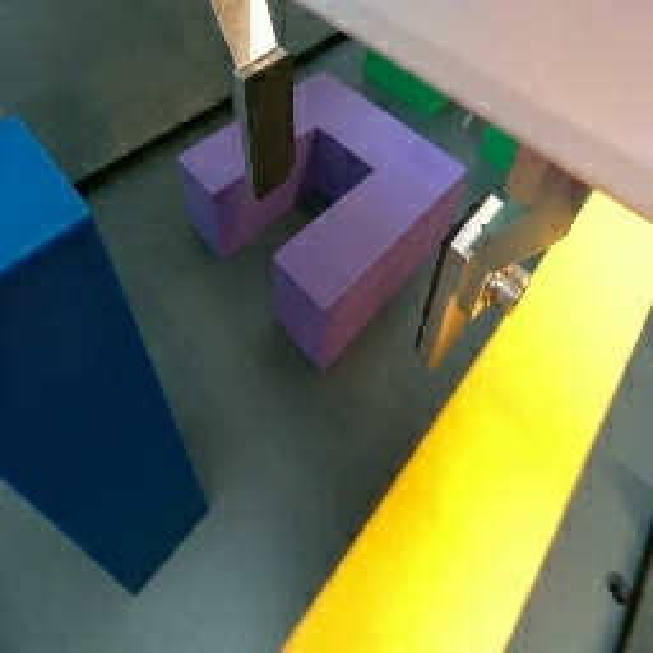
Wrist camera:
Looking through the camera, point 149,526 is about twelve centimetres away.
The camera sees point 269,110 at a depth of sixteen centimetres.
Point 621,485 has a depth from the camera of fifteen centimetres.
Depth-wise, of point 320,151 and point 580,251, the nearer is point 580,251.
Along the camera's viewing axis, point 570,320 is fourteen centimetres out.
The distance from the camera to point 54,542 comes out to thirteen centimetres.
The actual distance between point 621,485 and point 54,542 is close to twenty-one centimetres.
